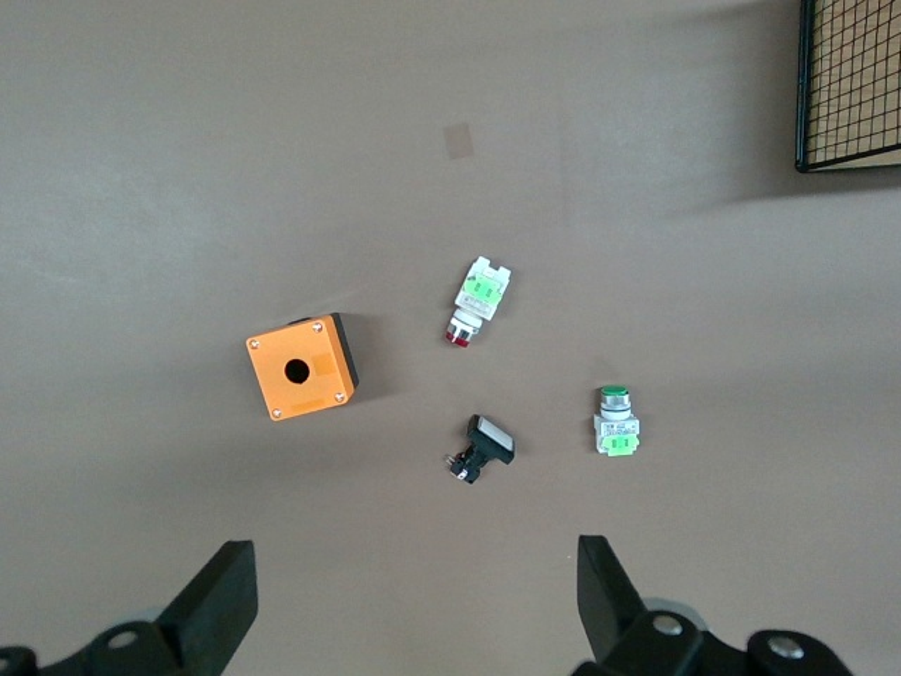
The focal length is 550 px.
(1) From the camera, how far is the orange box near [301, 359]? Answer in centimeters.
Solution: About 47.0 cm.
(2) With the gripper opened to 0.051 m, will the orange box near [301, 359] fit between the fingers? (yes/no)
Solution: No
